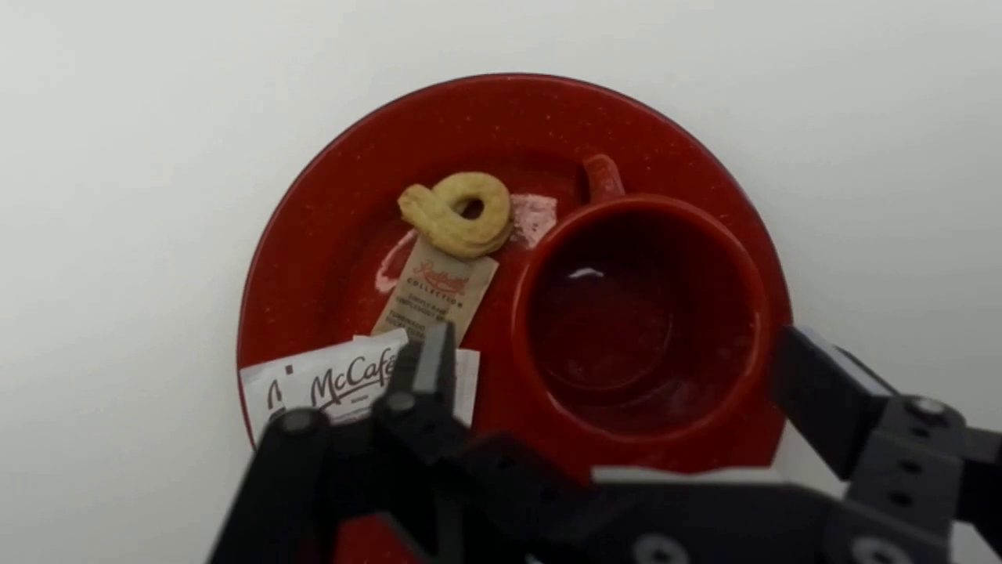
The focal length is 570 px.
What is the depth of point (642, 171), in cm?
27.1
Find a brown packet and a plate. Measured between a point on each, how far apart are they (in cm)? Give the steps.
Brown packet: pixel (443, 283), depth ≈ 28.5 cm
Plate: pixel (513, 126), depth ≈ 27.4 cm
Offset in the image plane ≈ 8.2 cm
Depth offset = 28.5 − 27.4 = 1.1 cm
Straight-line distance = √(offset in the image plane² + depth offset²) = √(8.2² + 1.1²) = 8.3 cm
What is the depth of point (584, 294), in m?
0.28
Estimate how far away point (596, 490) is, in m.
0.09
